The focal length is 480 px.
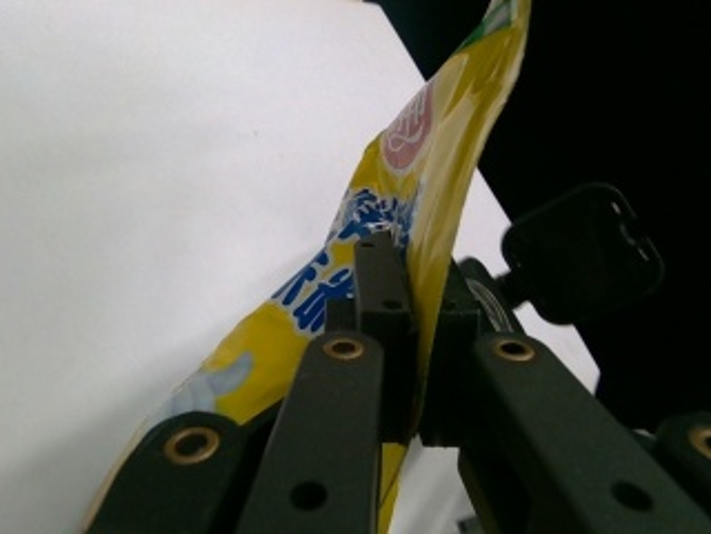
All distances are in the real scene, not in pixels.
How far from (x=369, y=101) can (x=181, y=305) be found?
11.41 inches

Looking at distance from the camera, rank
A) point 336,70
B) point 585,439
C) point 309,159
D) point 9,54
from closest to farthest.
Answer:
point 585,439 → point 9,54 → point 309,159 → point 336,70

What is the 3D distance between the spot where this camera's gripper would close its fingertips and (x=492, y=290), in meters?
0.199

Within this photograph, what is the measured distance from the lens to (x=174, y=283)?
0.236 m

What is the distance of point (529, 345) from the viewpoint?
0.076 metres

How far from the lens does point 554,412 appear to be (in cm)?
6.1

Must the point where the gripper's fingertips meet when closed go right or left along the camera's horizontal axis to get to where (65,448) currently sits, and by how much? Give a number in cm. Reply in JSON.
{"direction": "left", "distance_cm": 11.7}

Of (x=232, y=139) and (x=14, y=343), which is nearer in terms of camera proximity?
(x=14, y=343)

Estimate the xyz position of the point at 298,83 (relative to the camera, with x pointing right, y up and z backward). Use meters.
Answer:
(-0.045, 0.144, -0.378)

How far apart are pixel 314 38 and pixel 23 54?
249mm

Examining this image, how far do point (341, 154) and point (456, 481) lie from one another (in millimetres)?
253

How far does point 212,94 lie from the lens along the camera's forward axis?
306 millimetres

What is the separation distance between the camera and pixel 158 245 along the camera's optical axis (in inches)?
9.38

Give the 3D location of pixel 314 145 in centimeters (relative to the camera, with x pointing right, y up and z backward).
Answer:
(-3.1, 9.0, -36.0)

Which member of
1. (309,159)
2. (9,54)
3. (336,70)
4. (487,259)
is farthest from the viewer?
(487,259)

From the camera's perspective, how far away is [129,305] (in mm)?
217

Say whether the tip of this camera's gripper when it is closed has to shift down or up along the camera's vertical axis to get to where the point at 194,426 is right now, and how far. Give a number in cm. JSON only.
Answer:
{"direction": "down", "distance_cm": 1.8}

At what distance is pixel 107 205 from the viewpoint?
227 mm

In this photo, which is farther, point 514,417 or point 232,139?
point 232,139

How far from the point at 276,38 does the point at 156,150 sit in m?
0.176

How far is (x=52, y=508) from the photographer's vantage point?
0.551 feet

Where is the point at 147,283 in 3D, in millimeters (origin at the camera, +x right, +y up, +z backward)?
(-98, -8, -226)

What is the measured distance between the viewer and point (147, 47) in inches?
11.21

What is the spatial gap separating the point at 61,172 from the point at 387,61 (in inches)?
14.67

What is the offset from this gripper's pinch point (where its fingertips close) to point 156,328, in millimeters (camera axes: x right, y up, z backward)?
(-100, -26, -109)

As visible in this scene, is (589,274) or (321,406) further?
(589,274)

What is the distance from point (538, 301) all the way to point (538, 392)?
0.820ft
